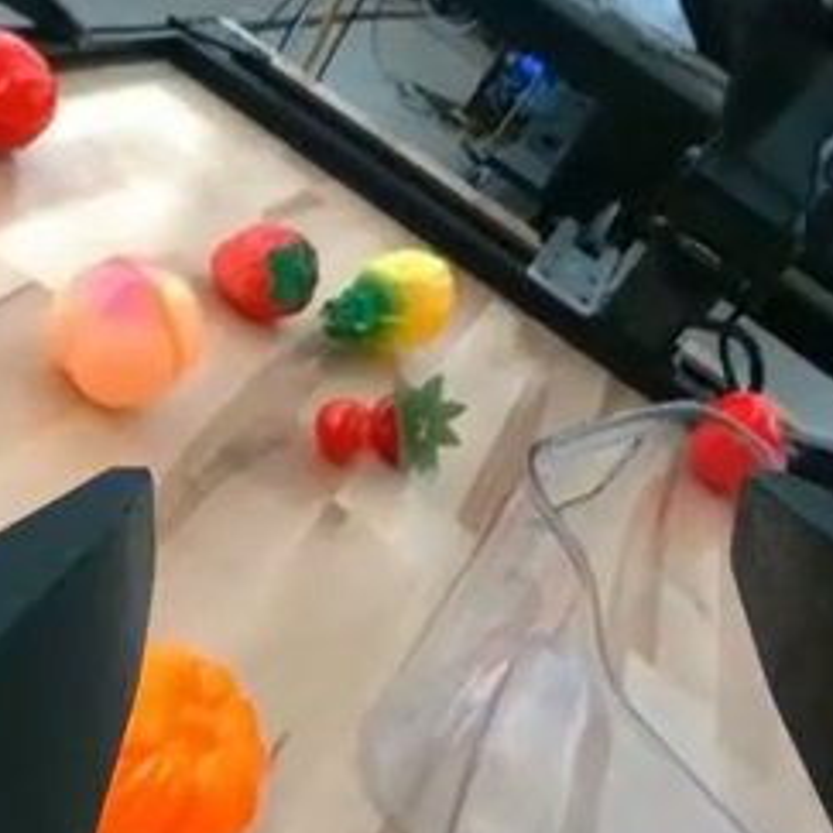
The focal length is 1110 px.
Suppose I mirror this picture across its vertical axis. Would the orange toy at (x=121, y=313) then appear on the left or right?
right

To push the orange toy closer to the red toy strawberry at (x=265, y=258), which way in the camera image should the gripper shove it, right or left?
right

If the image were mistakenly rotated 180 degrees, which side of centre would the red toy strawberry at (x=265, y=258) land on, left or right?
right

